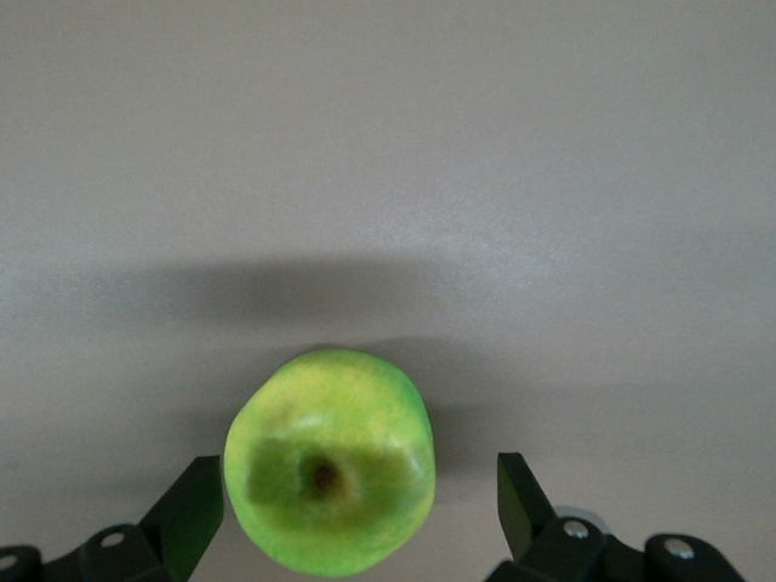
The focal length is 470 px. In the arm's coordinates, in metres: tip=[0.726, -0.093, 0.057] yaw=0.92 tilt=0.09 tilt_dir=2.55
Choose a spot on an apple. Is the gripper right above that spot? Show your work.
Apple: pixel (330, 424)
Going straight down, the gripper lands at: (360, 463)
Offset right in the image: about -0.010 m
Offset up in the image: about 0.014 m
Image right, in the arm's axes = (cos(yaw), sin(yaw)) = (cos(0.92), sin(0.92)) = (0.606, 0.796)
Image up, in the arm's axes = (-sin(yaw), cos(yaw)) = (-0.796, 0.606)
Move = offset right * image right + offset up * image up = -0.010 * (0.606, 0.796) + 0.014 * (-0.796, 0.606) = (-0.017, 0.001) m
Target = tip + move = (0.726, -0.093) + (-0.017, 0.001) = (0.709, -0.092) m
Length of the move = sqrt((-0.017)^2 + 0.001^2) = 0.017 m
Lined up (within 0.02 m)? 0.017 < 0.02, so yes
